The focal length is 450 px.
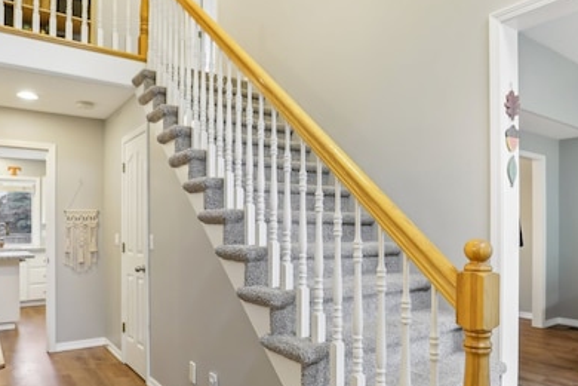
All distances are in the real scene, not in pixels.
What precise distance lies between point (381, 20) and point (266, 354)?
2.24 m

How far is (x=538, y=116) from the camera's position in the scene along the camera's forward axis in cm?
453

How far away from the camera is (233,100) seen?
147 inches

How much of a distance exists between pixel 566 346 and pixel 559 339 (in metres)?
0.31

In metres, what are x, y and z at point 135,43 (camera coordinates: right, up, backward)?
(-1.62, 1.57, -5.05)

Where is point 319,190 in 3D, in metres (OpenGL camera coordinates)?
(0.13, 0.01, -1.86)

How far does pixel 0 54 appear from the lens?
11.3 feet

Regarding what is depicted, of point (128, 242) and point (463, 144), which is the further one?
point (128, 242)

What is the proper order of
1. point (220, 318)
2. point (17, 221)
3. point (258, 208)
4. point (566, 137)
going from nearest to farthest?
point (258, 208), point (220, 318), point (566, 137), point (17, 221)

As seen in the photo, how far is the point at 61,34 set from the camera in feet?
16.2

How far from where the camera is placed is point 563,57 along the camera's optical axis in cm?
477

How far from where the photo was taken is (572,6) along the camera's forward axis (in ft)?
6.84

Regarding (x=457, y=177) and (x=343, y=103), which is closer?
(x=457, y=177)

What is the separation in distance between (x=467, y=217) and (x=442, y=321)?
57 centimetres

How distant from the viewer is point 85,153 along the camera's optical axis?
5.09m

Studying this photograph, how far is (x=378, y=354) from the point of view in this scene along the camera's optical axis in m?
1.48

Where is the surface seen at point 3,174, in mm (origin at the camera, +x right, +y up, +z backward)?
(-4791, 288, -7953)

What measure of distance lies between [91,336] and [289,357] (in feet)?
12.9

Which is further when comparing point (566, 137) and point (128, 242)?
point (566, 137)

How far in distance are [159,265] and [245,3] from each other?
9.24 feet

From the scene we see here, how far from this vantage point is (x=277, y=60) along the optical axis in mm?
4213

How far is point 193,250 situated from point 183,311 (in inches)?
18.8

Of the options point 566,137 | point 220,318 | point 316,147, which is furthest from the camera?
point 566,137
